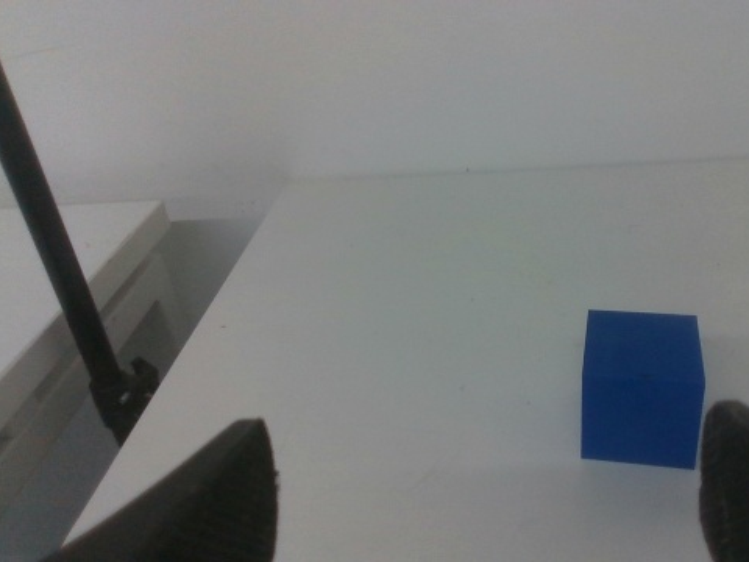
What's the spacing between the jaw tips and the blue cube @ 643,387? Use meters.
0.196

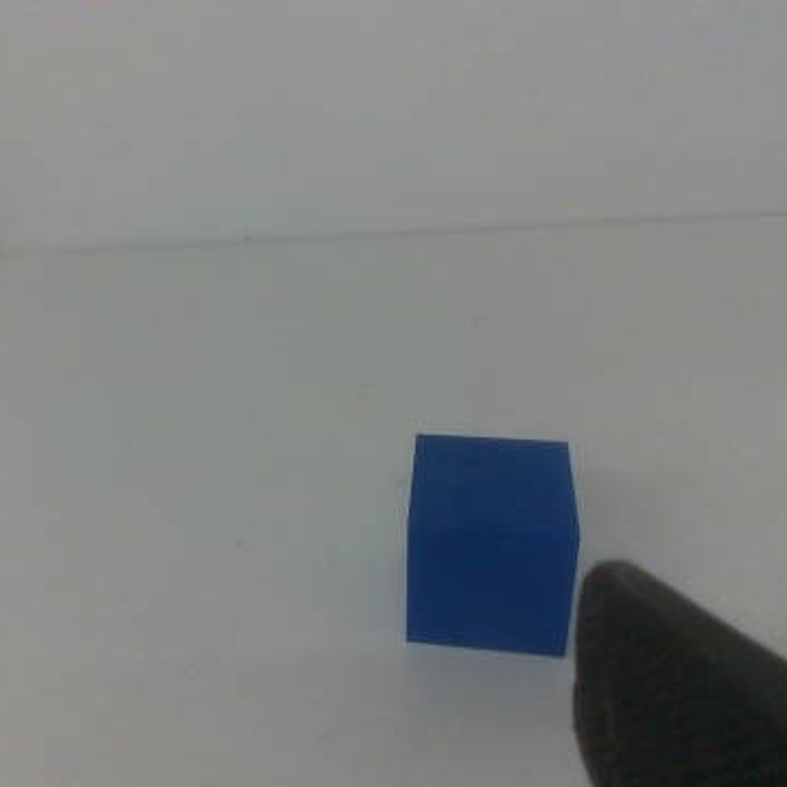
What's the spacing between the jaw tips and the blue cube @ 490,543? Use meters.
0.196

